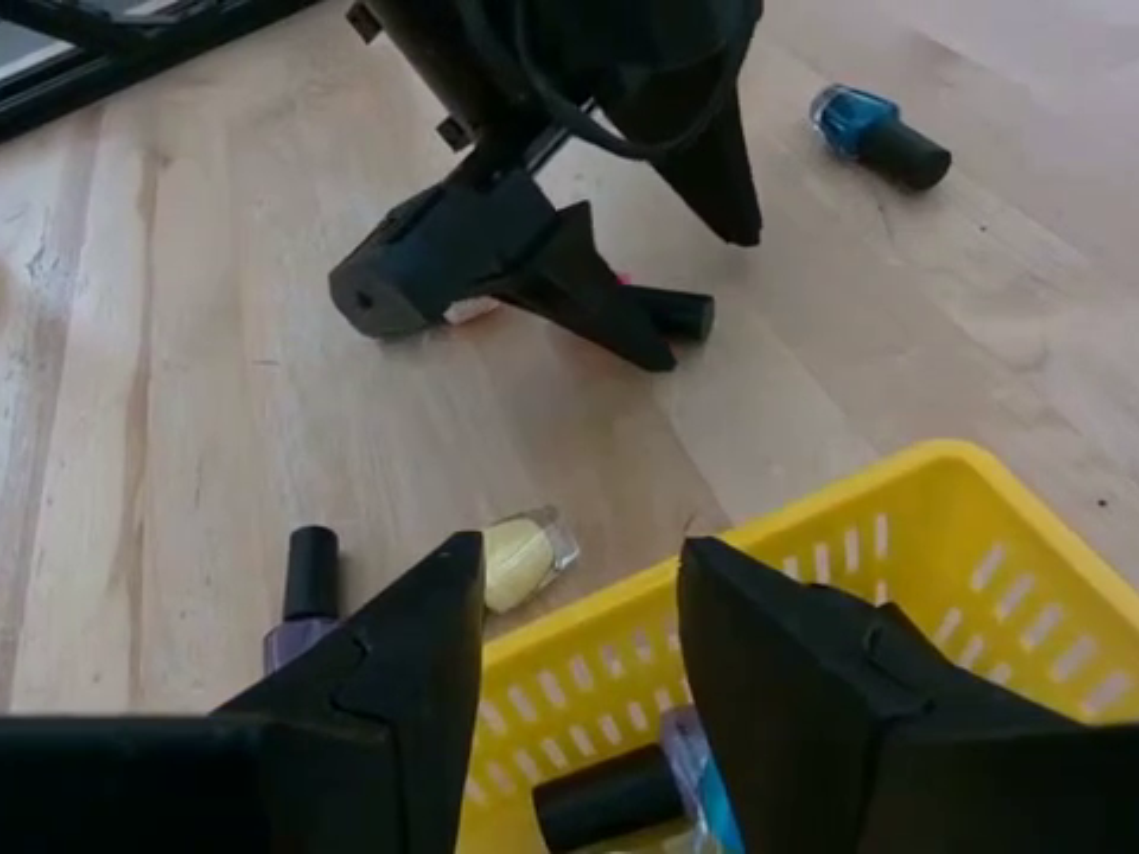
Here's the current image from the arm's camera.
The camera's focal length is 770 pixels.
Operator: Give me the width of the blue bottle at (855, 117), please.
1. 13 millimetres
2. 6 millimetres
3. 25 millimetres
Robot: 3. 25 millimetres
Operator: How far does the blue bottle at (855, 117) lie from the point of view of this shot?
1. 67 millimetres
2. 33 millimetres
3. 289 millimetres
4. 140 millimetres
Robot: 3. 289 millimetres
